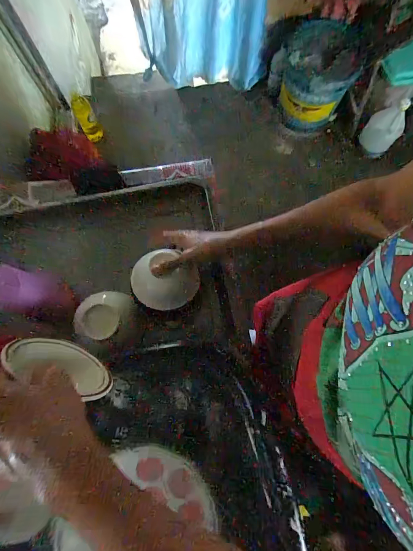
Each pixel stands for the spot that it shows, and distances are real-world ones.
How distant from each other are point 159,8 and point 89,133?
614 millimetres

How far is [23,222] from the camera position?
57.4 cm

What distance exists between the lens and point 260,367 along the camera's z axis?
1.337 ft

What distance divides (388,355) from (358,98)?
1485mm

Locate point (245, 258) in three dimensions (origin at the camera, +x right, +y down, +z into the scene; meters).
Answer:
(0.057, -0.024, 0.441)

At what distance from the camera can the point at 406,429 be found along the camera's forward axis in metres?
0.151

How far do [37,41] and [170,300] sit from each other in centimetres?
225.1

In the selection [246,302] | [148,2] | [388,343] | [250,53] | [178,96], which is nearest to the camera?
[388,343]

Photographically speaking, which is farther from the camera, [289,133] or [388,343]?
[289,133]

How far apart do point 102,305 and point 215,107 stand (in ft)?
5.385

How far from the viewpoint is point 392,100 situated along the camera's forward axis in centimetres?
129.9

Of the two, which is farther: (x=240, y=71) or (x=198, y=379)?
(x=240, y=71)

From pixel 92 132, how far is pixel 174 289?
1.387 meters

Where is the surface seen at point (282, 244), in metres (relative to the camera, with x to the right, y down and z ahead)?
(0.108, -0.044, 0.427)

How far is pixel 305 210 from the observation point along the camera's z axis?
1.354ft

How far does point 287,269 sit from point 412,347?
264 mm

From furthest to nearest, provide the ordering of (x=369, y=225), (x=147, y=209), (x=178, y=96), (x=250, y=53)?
(x=178, y=96), (x=250, y=53), (x=147, y=209), (x=369, y=225)

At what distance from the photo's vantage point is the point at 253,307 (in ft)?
1.438

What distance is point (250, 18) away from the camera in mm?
1224

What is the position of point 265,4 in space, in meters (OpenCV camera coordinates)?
(0.231, -1.065, 1.190)

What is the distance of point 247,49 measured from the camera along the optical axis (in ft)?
4.456

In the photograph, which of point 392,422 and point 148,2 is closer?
point 392,422

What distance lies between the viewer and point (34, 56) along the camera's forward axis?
1241mm
